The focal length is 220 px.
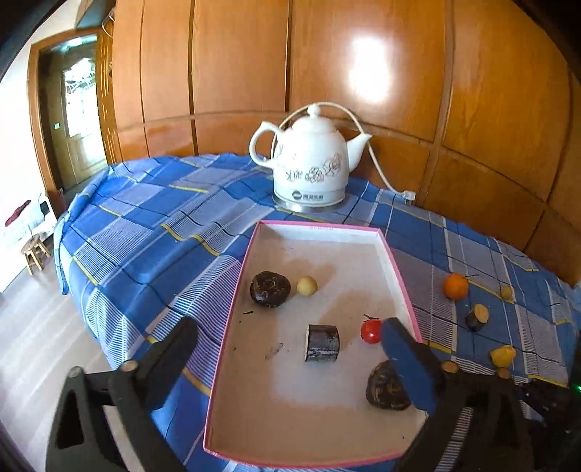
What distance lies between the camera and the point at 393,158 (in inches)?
18.26

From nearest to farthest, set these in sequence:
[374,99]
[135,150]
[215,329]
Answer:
[215,329], [374,99], [135,150]

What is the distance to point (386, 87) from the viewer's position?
1.202 feet

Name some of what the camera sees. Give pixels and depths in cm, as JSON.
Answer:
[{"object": "cherry tomato", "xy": [370, 330], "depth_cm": 20.2}, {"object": "small yellow round fruit", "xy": [307, 286], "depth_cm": 24.8}, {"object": "dark round fruit", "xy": [270, 289], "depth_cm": 23.7}, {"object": "pink-rimmed tray", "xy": [393, 270], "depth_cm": 26.0}, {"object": "white kettle", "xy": [312, 171], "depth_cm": 36.4}]

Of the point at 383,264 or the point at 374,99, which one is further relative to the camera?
the point at 374,99

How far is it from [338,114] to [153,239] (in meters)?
0.490

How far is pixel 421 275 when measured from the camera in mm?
297

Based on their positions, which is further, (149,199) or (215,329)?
(149,199)

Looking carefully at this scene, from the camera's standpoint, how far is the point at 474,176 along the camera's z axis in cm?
37.5

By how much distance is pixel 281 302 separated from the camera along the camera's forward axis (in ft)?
0.797

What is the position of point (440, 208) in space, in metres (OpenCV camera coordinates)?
(0.388, -0.115, 0.469)

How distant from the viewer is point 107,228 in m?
0.373

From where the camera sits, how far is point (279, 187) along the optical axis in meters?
0.418

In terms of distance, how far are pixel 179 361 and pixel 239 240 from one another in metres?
0.261

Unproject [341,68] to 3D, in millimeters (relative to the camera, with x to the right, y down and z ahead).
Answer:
(123, -436, 381)

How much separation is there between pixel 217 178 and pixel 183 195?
0.116m

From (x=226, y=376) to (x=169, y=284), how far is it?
0.143 metres

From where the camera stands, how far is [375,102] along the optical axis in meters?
0.402
